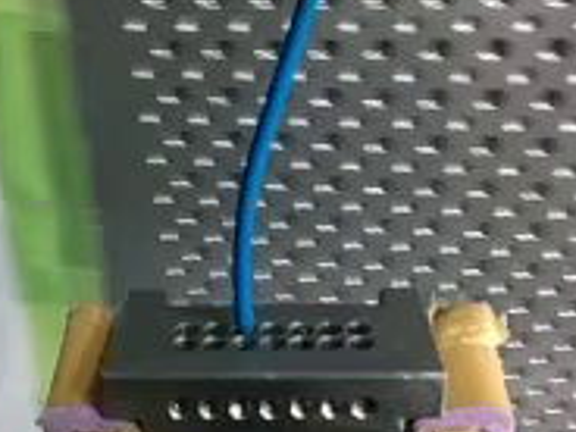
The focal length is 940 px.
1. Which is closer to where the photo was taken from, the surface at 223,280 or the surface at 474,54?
surface at 474,54
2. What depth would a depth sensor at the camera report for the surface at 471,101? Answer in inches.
13.6
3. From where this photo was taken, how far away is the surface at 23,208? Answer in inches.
16.2
